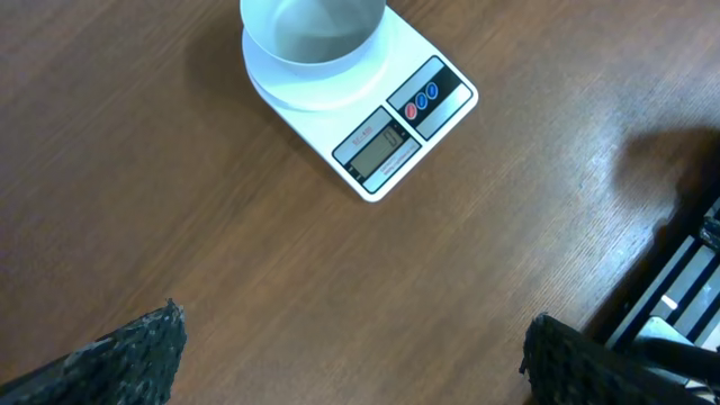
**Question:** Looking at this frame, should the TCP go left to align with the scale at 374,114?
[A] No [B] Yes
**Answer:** [A]

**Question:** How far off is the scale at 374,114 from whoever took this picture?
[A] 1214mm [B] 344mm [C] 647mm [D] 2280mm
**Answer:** [B]

